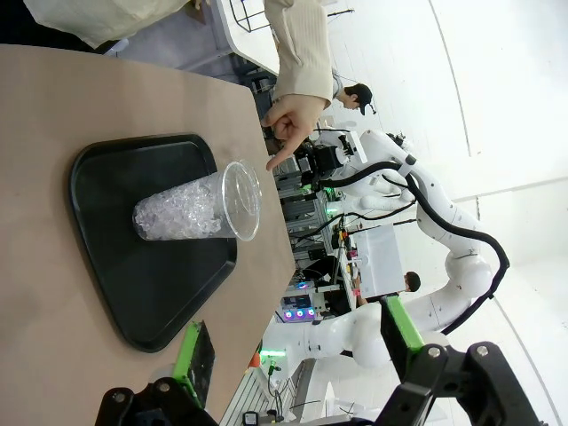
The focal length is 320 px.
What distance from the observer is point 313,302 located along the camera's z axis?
9.892ft

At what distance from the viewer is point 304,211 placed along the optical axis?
294.4cm

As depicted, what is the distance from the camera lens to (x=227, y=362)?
558 mm

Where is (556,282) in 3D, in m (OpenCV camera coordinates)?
(3.503, 0.698, 3.162)

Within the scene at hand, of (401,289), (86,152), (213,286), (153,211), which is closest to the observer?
(86,152)

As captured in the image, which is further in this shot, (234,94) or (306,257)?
(306,257)

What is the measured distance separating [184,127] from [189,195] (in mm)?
245

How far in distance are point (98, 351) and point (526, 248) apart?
4953 mm

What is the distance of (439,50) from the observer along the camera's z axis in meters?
3.240

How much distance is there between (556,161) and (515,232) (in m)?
1.181

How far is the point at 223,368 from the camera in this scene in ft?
1.766

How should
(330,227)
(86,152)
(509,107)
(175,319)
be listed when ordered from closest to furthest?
(86,152), (175,319), (330,227), (509,107)

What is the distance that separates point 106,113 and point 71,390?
0.332m

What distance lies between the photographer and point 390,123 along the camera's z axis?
148.90 inches

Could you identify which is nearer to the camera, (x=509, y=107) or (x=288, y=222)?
(x=288, y=222)

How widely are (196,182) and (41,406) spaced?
301 millimetres

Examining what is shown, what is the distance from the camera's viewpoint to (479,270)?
2.300ft

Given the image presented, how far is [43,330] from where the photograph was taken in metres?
0.233

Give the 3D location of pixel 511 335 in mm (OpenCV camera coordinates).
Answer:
(2374, 1141, 2745)

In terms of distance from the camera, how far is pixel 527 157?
131.87 inches

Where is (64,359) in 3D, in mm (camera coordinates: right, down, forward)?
(-228, 131, 248)

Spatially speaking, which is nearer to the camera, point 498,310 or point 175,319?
point 175,319

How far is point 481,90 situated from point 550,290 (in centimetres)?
267.9
